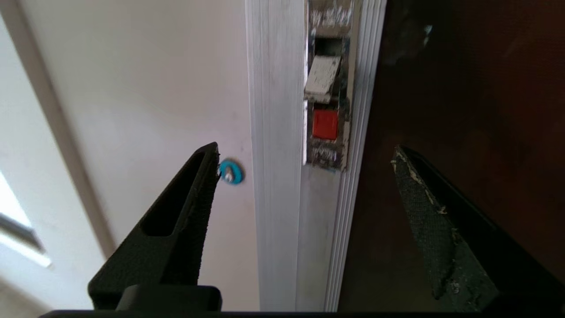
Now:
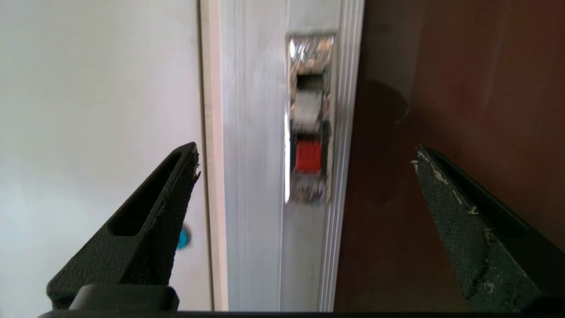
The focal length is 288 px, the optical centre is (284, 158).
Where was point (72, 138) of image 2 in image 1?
[147, 74]
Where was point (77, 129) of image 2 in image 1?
[150, 66]
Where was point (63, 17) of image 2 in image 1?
out of view
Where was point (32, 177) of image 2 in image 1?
[122, 108]
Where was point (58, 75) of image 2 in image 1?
[131, 13]
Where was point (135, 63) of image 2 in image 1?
out of view
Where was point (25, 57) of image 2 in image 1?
out of view
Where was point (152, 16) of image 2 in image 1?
out of view
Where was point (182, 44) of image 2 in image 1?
out of view
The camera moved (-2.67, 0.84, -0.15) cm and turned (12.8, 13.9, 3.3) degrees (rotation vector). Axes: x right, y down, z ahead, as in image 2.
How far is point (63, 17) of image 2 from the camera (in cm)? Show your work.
Same point in image 1: out of view, so can't triangulate
Depth by eye: about 38.7 cm
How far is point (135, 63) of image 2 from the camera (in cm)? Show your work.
Same point in image 1: out of view, so can't triangulate
Depth by eye: about 38.6 cm
